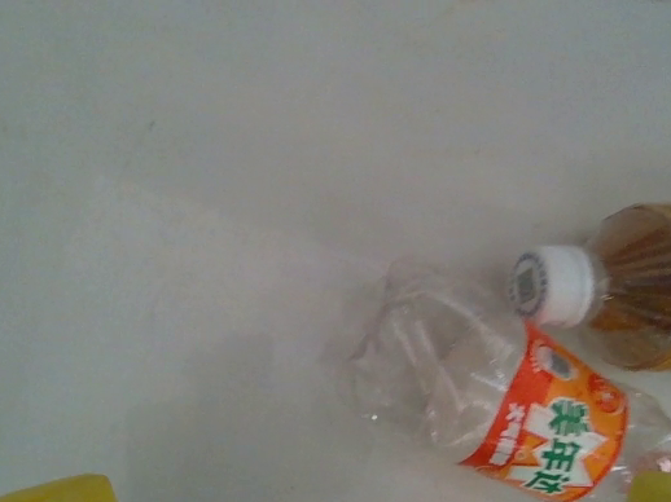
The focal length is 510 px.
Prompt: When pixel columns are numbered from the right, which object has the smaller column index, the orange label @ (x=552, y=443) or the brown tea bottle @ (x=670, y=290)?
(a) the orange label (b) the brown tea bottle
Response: b

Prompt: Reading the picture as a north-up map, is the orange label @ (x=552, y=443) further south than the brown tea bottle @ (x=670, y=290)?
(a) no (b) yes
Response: b

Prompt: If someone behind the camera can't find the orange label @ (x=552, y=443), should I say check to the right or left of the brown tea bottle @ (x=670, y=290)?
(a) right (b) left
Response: b

